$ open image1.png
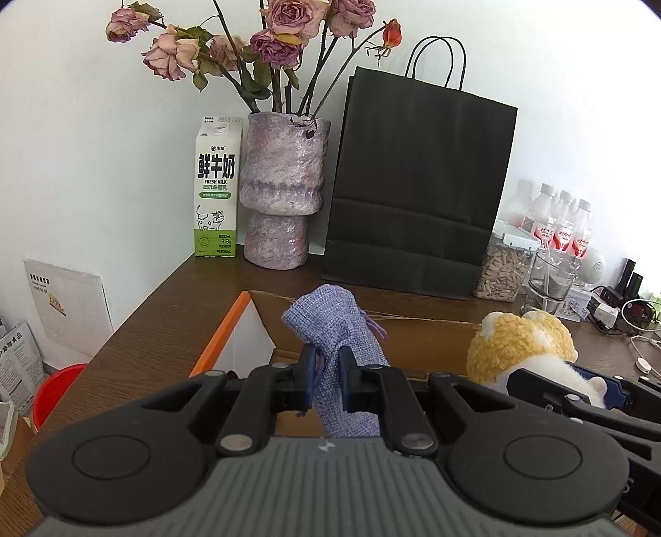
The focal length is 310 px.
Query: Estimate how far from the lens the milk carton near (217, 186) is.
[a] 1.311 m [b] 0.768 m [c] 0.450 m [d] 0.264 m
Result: [c]
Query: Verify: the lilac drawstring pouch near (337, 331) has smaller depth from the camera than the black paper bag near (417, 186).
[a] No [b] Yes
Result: [b]
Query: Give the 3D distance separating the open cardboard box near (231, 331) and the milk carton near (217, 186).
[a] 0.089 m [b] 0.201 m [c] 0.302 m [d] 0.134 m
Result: [c]
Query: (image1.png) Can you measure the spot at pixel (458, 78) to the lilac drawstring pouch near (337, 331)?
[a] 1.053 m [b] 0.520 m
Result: [b]
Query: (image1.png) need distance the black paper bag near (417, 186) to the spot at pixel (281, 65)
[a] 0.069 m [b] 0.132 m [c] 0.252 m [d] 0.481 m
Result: [c]
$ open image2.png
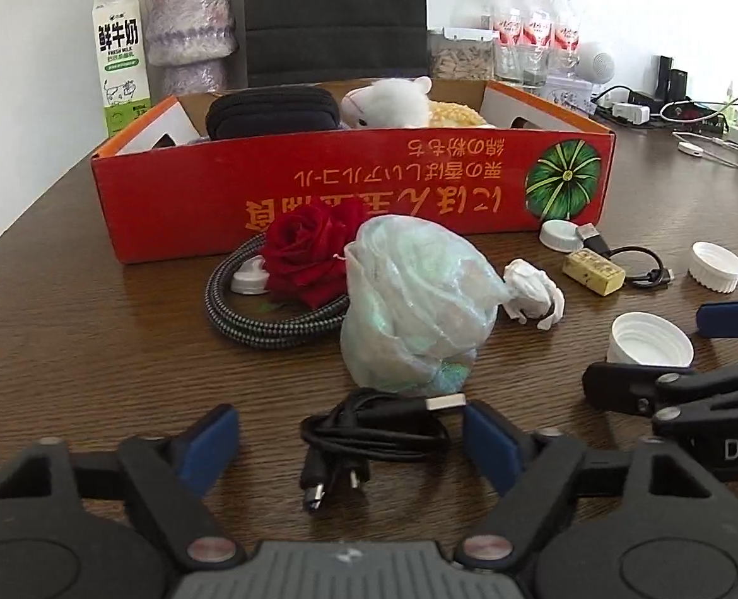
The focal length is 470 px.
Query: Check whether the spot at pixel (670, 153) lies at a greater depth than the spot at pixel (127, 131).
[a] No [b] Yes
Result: [b]
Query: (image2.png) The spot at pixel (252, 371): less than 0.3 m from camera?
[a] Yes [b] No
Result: [a]
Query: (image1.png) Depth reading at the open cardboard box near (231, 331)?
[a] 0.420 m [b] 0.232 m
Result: [b]
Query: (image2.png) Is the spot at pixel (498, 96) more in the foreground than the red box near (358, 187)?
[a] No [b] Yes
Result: [a]
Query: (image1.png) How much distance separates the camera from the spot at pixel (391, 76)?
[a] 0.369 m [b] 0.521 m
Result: [a]
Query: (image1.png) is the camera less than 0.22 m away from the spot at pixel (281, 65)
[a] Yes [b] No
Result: [b]
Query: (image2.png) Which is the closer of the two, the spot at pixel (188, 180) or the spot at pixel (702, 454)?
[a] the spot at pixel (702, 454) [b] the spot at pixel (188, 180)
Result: [a]
